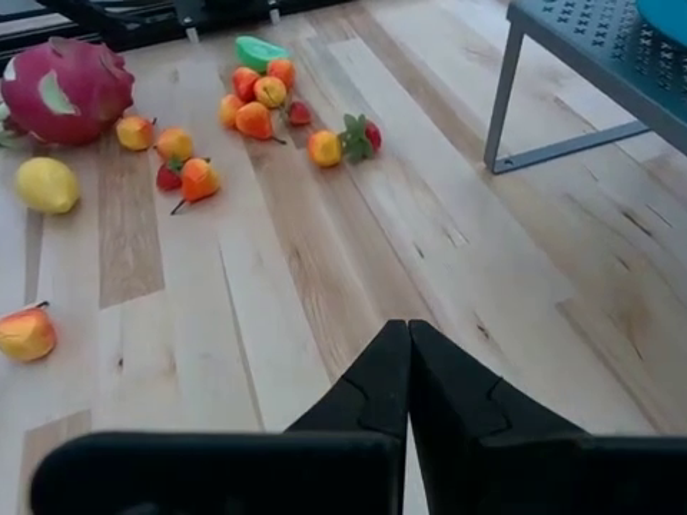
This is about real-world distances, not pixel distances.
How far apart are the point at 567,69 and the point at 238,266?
1.327ft

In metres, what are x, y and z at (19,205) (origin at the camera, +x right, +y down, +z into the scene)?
(-0.282, -0.045, 0.413)

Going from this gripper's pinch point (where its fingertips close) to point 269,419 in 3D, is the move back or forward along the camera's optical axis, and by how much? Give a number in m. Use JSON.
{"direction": "forward", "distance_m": 0.160}

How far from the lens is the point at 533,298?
0.30 metres

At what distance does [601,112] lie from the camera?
0.43 meters

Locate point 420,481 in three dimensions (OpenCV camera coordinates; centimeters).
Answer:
(4.0, 11.7, 23.8)

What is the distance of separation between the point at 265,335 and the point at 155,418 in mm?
80

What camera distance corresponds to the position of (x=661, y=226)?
1.097ft

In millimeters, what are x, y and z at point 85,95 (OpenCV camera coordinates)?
(-226, -142, 414)

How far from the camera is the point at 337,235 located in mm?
358

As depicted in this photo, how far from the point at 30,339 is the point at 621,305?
1.244 ft

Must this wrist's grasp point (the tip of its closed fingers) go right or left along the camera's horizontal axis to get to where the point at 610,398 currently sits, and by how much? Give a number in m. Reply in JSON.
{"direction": "right", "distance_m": 0.138}

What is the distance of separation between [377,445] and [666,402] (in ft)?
0.95

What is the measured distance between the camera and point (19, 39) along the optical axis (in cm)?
58.9

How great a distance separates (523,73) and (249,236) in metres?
0.34

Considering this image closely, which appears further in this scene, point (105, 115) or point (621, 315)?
point (105, 115)

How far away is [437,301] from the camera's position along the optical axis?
12.22 inches

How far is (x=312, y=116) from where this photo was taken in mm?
467

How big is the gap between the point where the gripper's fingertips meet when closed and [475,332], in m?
0.20

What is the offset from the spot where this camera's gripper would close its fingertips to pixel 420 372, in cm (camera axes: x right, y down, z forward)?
(-0.2, 0.2, -2.6)

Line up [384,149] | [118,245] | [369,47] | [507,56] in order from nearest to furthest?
[507,56], [118,245], [384,149], [369,47]

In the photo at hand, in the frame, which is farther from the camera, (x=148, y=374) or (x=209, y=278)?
(x=209, y=278)

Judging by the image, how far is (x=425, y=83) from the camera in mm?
489

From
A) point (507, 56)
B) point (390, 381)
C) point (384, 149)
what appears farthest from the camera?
point (384, 149)

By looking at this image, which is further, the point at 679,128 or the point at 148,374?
the point at 148,374

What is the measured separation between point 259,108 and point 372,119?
0.11 m

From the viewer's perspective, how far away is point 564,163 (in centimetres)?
38.8
